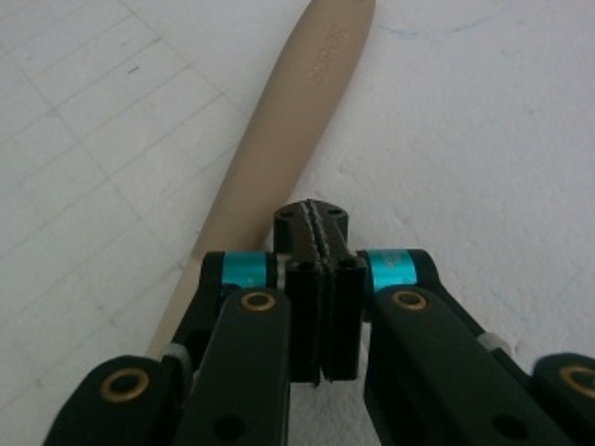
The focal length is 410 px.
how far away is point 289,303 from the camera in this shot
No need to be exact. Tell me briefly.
From where the picture was taken, point 289,303 is about 7 centimetres away.
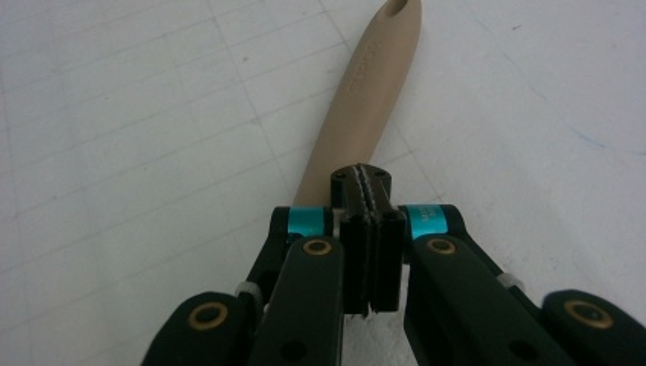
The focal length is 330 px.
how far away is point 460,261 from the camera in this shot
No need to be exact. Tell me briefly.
From where the picture was taken, point 460,261 is about 6 centimetres away.
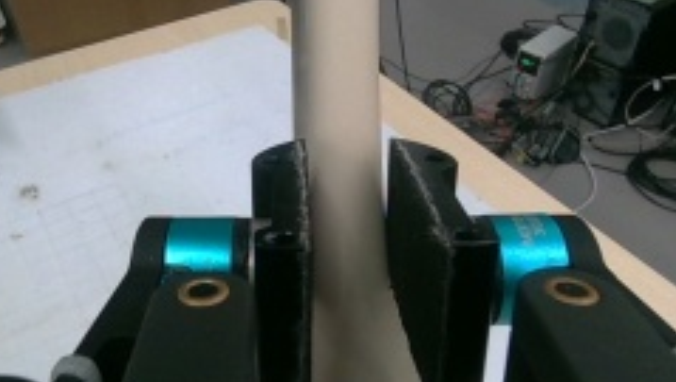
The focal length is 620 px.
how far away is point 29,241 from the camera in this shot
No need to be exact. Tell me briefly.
From where the picture was taken, point 29,241 is about 49 centimetres away.
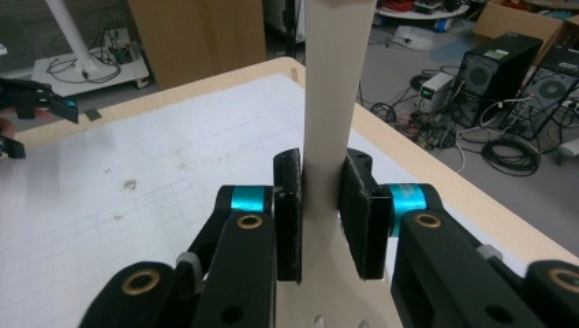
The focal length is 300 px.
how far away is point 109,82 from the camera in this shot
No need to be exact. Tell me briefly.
From where the picture was taken, point 109,82 is about 177 centimetres away.
